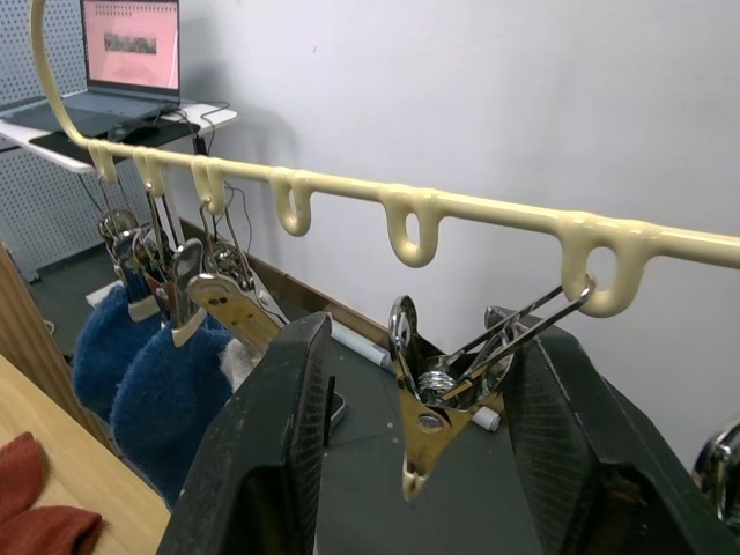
Depth of the spot at pixel column 584, row 252 from the viewer? Tell me briefly.
Close to 8.0 cm.
How far is the spot at pixel column 641, row 436 from where the picture was taken? Tell me briefly.
About 6.3 cm from the camera.
depth of the spot at pixel column 289, row 365
Answer in a sentence.
The camera is 7.6 cm from the spot at pixel column 289, row 365.
Which of these two is further from the camera: the spot at pixel column 64, row 532, the spot at pixel column 493, row 357? Answer in a sentence.
That's the spot at pixel column 64, row 532.
The spot at pixel column 641, row 436 from the spot at pixel column 289, row 365, distance? Tell me briefly.
Straight line: 5.5 cm.
Which has the larger distance to the camera, the spot at pixel column 150, row 239 or the spot at pixel column 38, row 413? Answer in a sentence.
The spot at pixel column 38, row 413 is further away.
How distant is the spot at pixel column 150, row 239 from the spot at pixel column 584, row 252? Answer in a sentence.
It comes to 15.3 cm.
how far between the spot at pixel column 38, row 413 and the spot at pixel column 64, row 532
Tell me briefly.
roughly 11.8 cm
